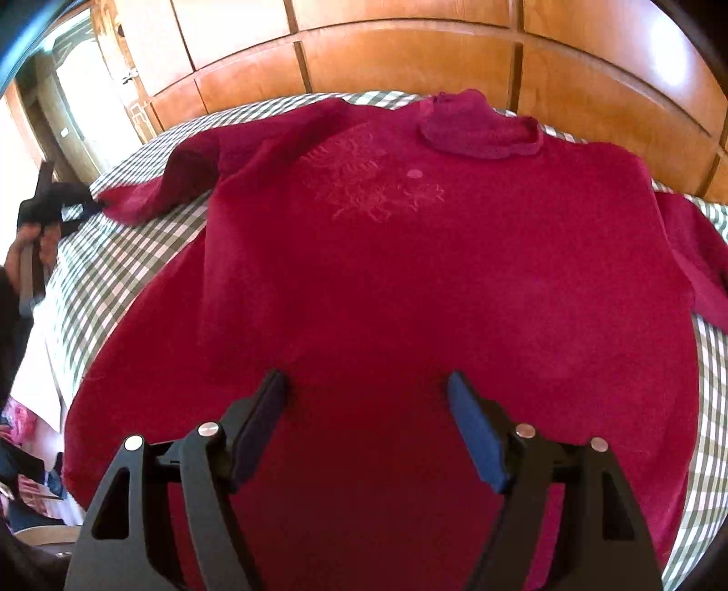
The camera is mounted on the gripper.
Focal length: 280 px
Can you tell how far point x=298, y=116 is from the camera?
9.4 inches.
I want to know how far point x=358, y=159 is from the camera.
8.1 inches.
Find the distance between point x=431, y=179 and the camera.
7.5 inches.
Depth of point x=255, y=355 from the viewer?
5.1 inches.
